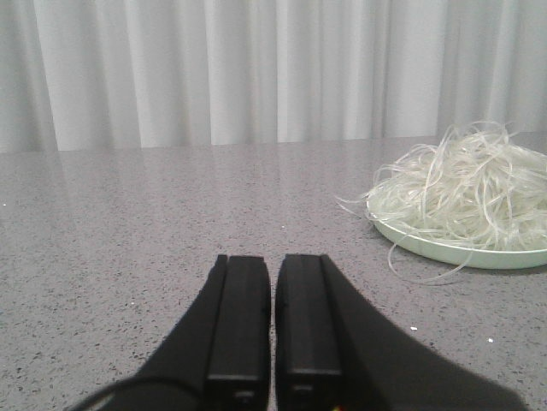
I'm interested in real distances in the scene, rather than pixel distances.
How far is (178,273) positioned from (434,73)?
0.633m

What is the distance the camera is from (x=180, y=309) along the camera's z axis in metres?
0.292

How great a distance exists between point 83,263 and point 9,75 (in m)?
0.557

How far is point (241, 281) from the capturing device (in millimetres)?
103

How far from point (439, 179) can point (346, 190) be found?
0.160 m

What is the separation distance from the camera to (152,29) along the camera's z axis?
734 millimetres

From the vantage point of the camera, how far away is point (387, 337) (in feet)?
0.250

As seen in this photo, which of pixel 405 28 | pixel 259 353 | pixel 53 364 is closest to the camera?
pixel 259 353

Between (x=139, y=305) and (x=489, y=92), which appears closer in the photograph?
(x=139, y=305)

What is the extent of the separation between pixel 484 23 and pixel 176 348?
0.858 metres

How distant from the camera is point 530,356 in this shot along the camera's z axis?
236mm

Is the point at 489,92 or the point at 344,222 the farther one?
the point at 489,92

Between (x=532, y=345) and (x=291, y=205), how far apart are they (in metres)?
0.275

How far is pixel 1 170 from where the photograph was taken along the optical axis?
26.92 inches

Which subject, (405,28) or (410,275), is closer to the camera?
(410,275)

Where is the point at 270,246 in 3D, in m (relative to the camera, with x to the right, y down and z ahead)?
(-0.003, 0.054, 0.380)

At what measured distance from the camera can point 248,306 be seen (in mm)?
93

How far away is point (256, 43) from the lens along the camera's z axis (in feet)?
2.488

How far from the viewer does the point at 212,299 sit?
0.093 m

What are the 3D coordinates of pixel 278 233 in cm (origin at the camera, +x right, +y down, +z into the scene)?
(0.4, 4.5, 40.6)

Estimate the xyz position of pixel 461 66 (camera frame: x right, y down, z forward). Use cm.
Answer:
(35.3, -22.6, 79.5)

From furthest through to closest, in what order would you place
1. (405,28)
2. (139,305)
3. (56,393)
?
1. (405,28)
2. (139,305)
3. (56,393)

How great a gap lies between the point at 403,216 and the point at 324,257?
0.917 feet
